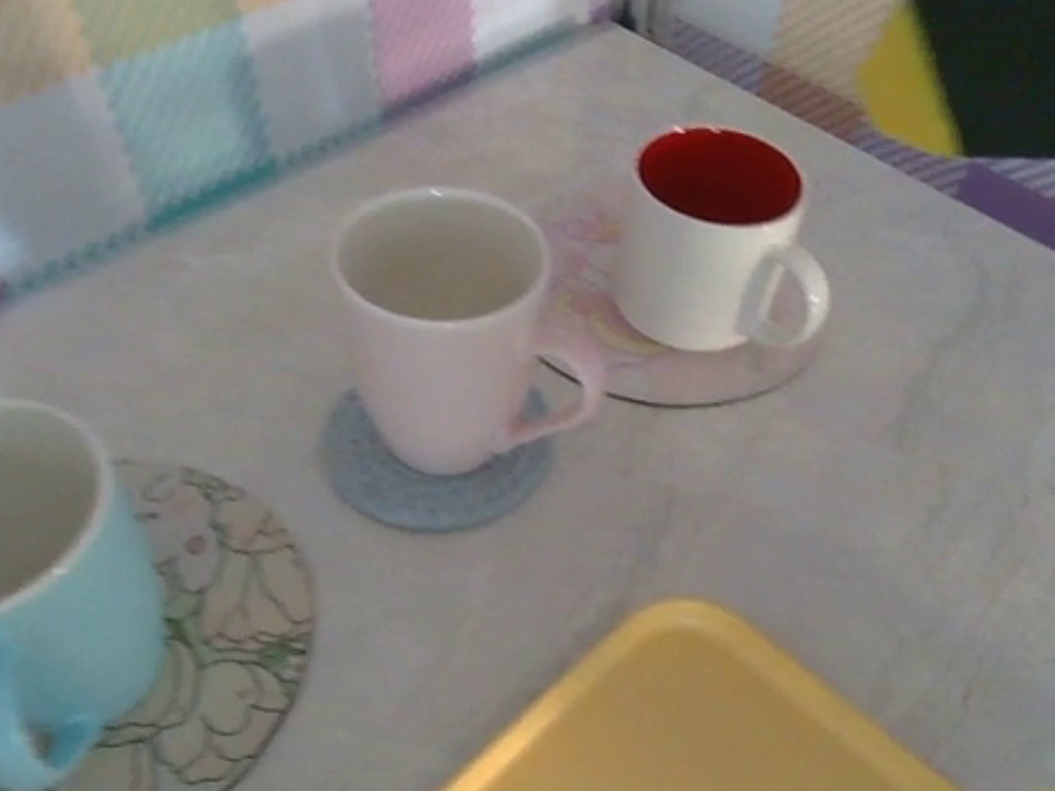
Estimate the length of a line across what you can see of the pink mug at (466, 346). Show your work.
Actual size ≈ 11.3 cm
Endpoints: (392, 193), (515, 448)
Size in pixels = √((515 - 392)² + (448 - 193)²) = 283 px
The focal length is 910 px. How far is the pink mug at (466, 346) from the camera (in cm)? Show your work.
Distance = focal length × actual size / size in pixels = 910 × 11.3 / 283 = 36.3 cm
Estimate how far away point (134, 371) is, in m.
0.438
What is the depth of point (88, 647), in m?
0.279
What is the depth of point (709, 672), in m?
0.355
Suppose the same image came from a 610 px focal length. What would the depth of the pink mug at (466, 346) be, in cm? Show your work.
Distance = focal length × actual size / size in pixels = 610 × 11.3 / 283 = 24.4 cm
